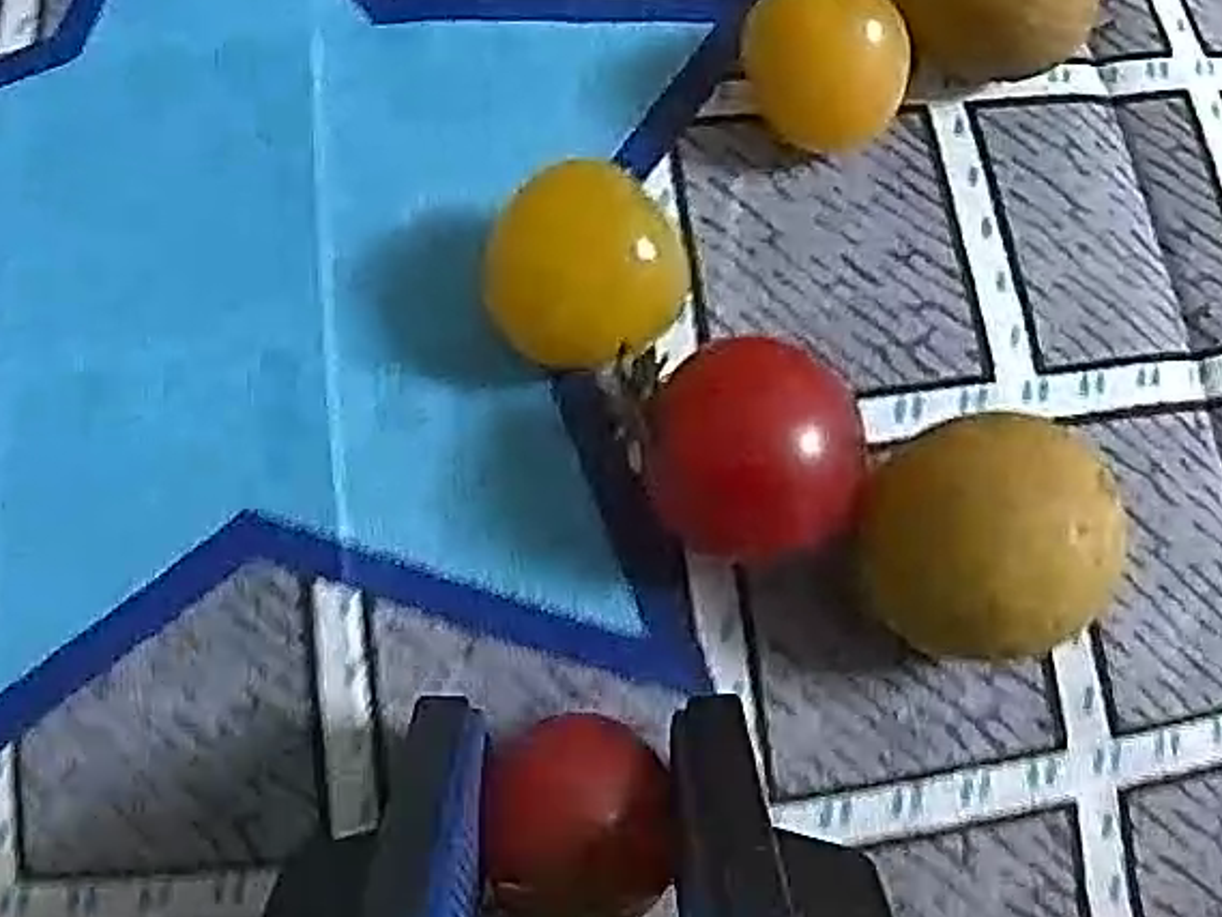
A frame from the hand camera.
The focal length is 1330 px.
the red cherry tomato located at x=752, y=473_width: 2.1 centimeters.
